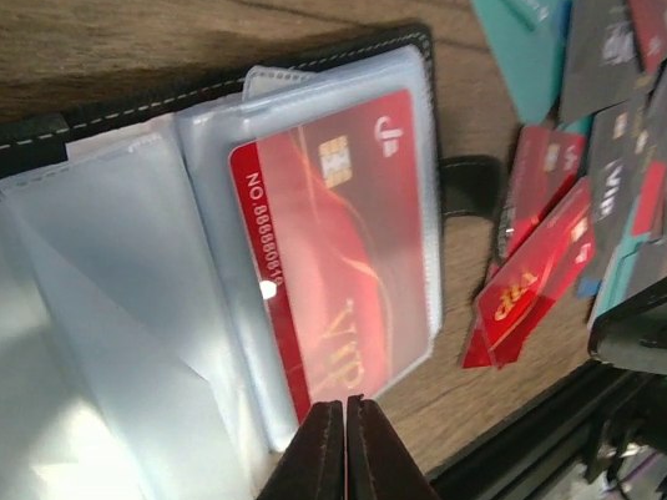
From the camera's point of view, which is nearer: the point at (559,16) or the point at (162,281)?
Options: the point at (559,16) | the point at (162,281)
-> the point at (162,281)
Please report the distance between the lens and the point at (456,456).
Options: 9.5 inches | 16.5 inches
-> 9.5 inches
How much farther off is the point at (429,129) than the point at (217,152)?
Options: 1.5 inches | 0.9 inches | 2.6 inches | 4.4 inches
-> 1.5 inches
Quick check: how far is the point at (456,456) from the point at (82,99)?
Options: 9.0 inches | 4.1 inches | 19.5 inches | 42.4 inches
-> 9.0 inches
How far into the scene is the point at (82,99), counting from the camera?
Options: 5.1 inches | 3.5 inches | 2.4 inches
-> 3.5 inches
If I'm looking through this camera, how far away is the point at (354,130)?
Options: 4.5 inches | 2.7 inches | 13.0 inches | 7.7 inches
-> 4.5 inches
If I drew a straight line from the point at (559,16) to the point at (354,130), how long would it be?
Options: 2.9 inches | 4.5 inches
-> 4.5 inches
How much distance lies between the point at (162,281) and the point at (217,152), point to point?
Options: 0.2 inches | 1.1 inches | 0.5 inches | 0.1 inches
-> 1.1 inches
